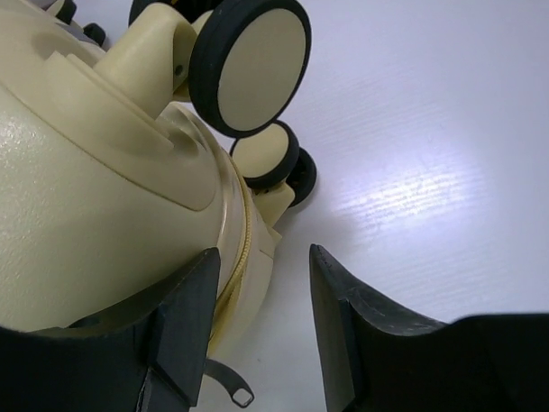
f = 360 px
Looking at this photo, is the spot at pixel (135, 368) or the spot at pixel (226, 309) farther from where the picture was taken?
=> The spot at pixel (226, 309) lies farther out.
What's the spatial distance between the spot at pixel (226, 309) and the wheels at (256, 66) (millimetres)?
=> Estimated: 103 millimetres.
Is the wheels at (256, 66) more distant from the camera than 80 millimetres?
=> yes
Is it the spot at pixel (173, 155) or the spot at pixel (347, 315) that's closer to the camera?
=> That would be the spot at pixel (347, 315).
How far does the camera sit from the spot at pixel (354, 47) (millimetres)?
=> Roughly 314 millimetres from the viewpoint.
